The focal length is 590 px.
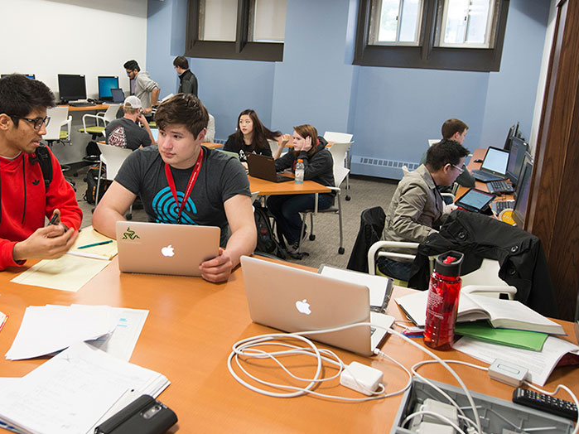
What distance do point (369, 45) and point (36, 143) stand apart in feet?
22.9

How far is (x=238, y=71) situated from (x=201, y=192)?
6984 millimetres

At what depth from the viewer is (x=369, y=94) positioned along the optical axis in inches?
332

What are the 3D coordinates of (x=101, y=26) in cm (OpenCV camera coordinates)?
(-278, -283, 844)

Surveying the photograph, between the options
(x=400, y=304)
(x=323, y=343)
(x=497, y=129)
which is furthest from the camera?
(x=497, y=129)

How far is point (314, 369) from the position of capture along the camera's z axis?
1450mm

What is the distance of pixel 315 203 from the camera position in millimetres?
4719

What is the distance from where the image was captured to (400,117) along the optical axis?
8.32 metres

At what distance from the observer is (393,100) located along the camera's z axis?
8.31 m

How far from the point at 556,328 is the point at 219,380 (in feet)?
3.11

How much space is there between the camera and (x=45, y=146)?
232 centimetres

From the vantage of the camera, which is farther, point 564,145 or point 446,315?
point 564,145

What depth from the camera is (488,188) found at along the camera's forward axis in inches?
189

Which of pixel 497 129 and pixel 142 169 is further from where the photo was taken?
pixel 497 129

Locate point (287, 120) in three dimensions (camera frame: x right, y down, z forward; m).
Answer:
(-0.04, -1.39, 8.52)

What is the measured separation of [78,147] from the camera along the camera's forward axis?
8240 mm

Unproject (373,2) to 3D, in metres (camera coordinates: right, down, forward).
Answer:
(1.14, -2.95, 8.31)

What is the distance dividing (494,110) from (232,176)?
5799mm

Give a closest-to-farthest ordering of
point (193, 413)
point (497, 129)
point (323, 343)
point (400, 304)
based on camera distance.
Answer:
point (193, 413) < point (323, 343) < point (400, 304) < point (497, 129)

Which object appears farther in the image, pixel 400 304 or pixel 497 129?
pixel 497 129

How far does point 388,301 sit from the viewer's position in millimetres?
1913

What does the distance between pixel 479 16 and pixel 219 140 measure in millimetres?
4144

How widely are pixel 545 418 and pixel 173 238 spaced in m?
1.13
